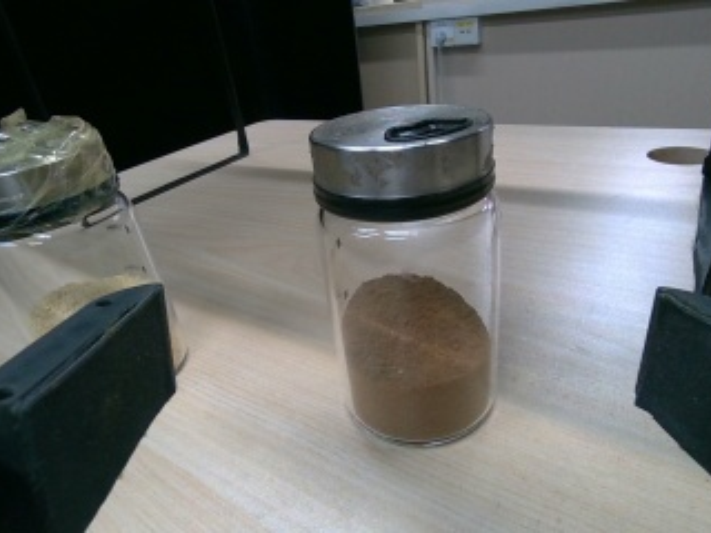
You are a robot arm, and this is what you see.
**Question:** Camera-to-point (x=334, y=309) range? Reply in plain English.
**Answer:** About 17 centimeters.

**Question:** What's the distance to point (x=183, y=240) from the camera position? Reply in plain English.
**Answer:** About 37 centimeters.

**Question:** How much distance lies between point (x=254, y=272) and point (x=587, y=338), point to point? Reply in plain English.
**Answer:** My estimate is 19 centimeters.

**Question:** What's the camera depth reading for point (x=283, y=96)? Reply in plain English.
**Answer:** The depth is 142 centimeters.

**Question:** point (x=314, y=334) or point (x=254, y=272) nearer to camera
Reply in plain English.
**Answer:** Point (x=314, y=334) is closer.

**Question:** how far is it point (x=314, y=334) to point (x=334, y=309)
Reply in plain English.
**Answer:** Approximately 8 centimeters.

**Question:** Work out how far point (x=209, y=260) is from the camera's viewpoint. Reply in plain English.
**Answer:** 33 centimeters, roughly.

